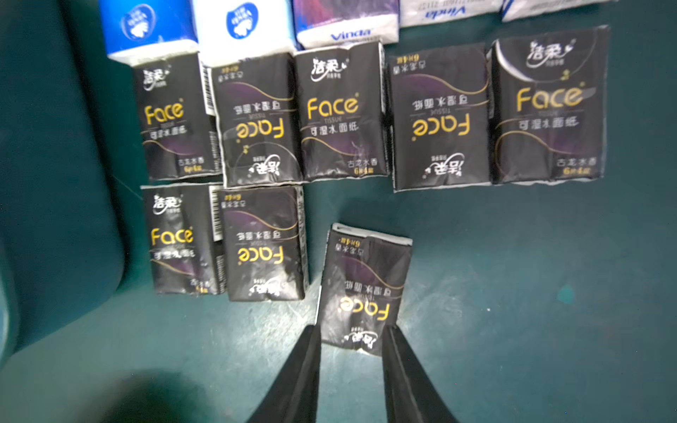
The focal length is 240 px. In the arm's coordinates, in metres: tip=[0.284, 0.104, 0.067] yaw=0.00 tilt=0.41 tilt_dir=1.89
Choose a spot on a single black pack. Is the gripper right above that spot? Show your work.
Single black pack: pixel (363, 289)
Where the gripper would land: (351, 301)
Error right in the image ≈ 0.007 m
Error up in the image ≈ 0.007 m
Image right, in the arm's axes = (cos(yaw), sin(yaw)) = (cos(0.00), sin(0.00)) = (1.000, 0.000)
Image up, in the arm's axes = (-sin(yaw), cos(yaw)) = (0.000, 1.000)
Move = error right × image right + error up × image up = 0.007 × (1.000, 0.000) + 0.007 × (0.000, 1.000) = (0.007, 0.007) m
New position = tip + move = (0.284, 0.104) + (0.007, 0.007) = (0.291, 0.111) m
Length of the move = √(0.007² + 0.007²) = 0.010 m
Lined up (within 0.02 m)? 0.010 < 0.02, so yes
